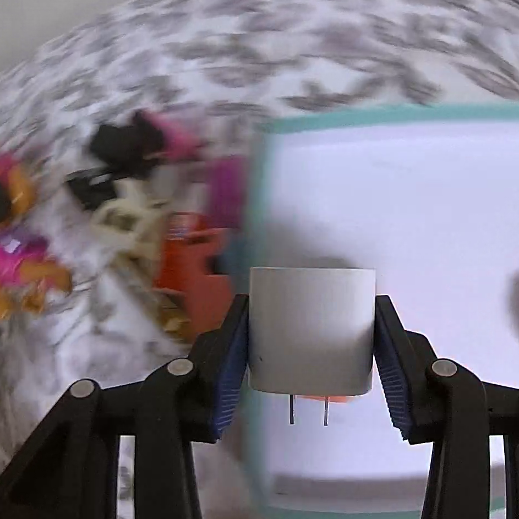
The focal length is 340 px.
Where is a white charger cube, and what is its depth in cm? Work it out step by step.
Location: (312, 320)
Opposite edges: (249, 331), (373, 333)
Size in the image = √((373 - 249)² + (333 - 331)²) = 124 px
Actual size ≈ 4.0 cm
Distance = focal length × actual size / size in the image = 340 × 4.0 / 124 = 11.0 cm
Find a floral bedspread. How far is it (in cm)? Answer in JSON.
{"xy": [233, 48], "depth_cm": 28.4}
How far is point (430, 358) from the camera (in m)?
0.08
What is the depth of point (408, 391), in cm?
7.2
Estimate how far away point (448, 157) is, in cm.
20.5
